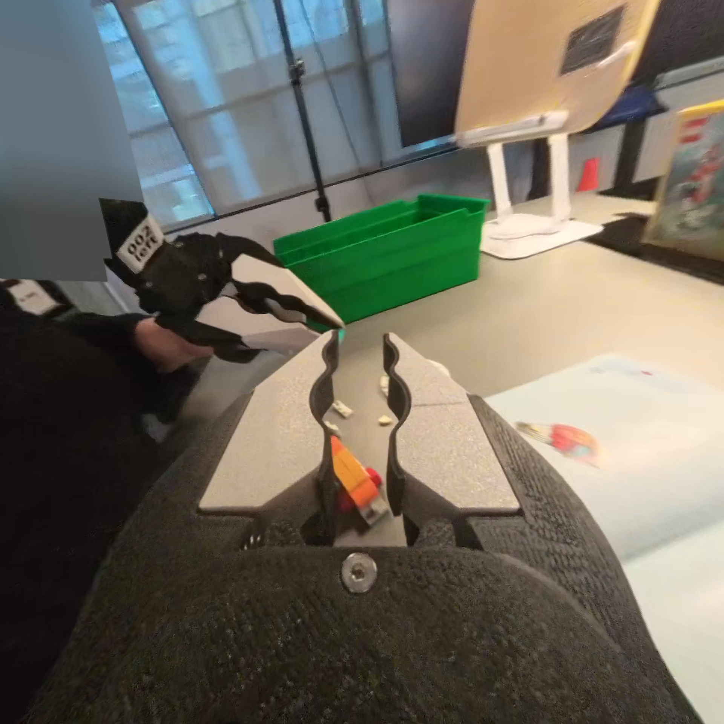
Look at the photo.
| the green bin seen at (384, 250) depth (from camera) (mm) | 377 |
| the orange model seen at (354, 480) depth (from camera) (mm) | 193 |
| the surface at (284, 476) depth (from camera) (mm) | 70 |
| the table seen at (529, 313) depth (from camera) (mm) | 340 |
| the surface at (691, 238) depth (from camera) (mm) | 349 |
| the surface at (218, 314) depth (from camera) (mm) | 219 |
